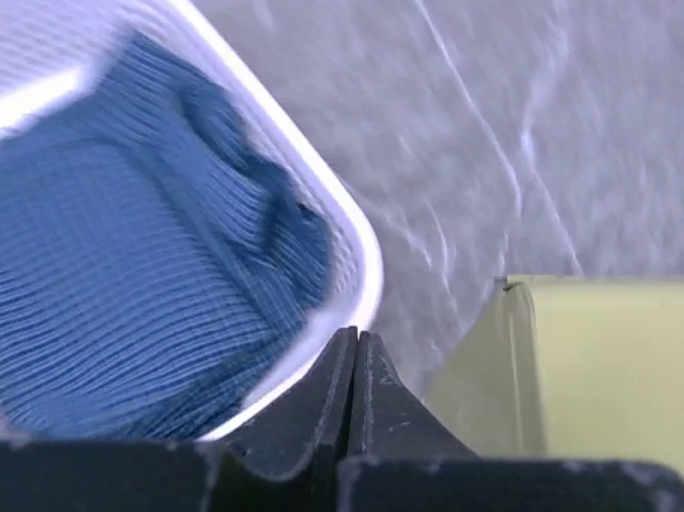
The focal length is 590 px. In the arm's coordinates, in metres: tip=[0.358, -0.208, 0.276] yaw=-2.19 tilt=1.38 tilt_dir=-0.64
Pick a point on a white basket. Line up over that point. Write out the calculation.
White basket: at (5, 40)
Going straight down, the gripper lands at: (319, 493)
Error right in the picture ≈ -0.247 m
Error up in the picture ≈ 0.287 m
Picture right, in the arm's axes = (cos(yaw), sin(yaw)) = (cos(-2.19), sin(-2.19)) = (-0.580, -0.814)
Picture up, in the arm's axes = (-sin(yaw), cos(yaw)) = (0.814, -0.580)
Move = error right × picture right + error up × picture up = -0.247 × (-0.580, -0.814) + 0.287 × (0.814, -0.580) = (0.377, 0.035) m
New position = tip + move = (0.358, -0.208) + (0.377, 0.035) = (0.735, -0.173) m
Distance to move = √(0.377² + 0.035²) = 0.379 m
Already lined up (within 0.02 m)? 0.379 ≥ 0.02, so no
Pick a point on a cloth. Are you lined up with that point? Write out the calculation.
Cloth: at (133, 263)
Going straight down, the gripper lands at: (319, 493)
Error right in the picture ≈ -0.125 m
Error up in the picture ≈ 0.120 m
Picture right, in the arm's axes = (cos(yaw), sin(yaw)) = (cos(-2.19), sin(-2.19)) = (-0.580, -0.814)
Picture up, in the arm's axes = (-sin(yaw), cos(yaw)) = (0.814, -0.580)
Move = error right × picture right + error up × picture up = -0.125 × (-0.580, -0.814) + 0.120 × (0.814, -0.580) = (0.170, 0.032) m
New position = tip + move = (0.358, -0.208) + (0.170, 0.032) = (0.528, -0.176) m
Distance to move = √(0.170² + 0.032²) = 0.173 m
Lined up (within 0.02 m)? 0.173 ≥ 0.02, so no
